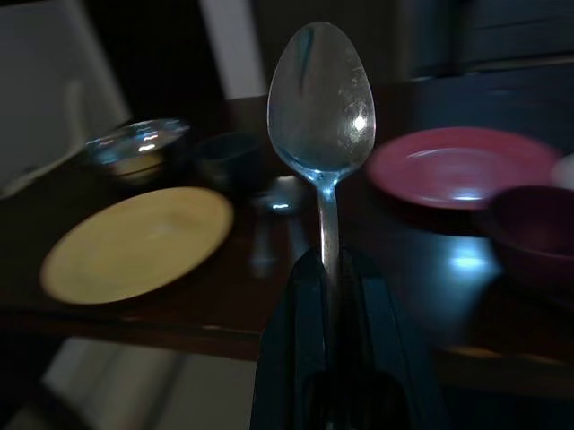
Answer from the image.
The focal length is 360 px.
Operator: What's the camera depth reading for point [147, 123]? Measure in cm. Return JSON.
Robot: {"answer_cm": 61.6}
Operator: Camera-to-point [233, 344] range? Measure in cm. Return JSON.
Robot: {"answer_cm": 29.6}
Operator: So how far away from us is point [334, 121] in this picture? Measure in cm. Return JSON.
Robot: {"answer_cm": 13.2}
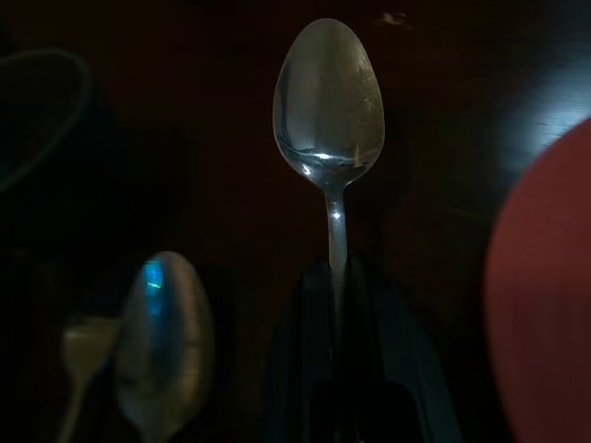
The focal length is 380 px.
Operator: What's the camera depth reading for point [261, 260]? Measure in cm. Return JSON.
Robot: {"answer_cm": 14.5}
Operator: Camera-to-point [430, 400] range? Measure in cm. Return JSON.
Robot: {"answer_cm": 6.3}
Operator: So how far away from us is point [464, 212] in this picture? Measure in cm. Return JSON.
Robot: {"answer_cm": 14.2}
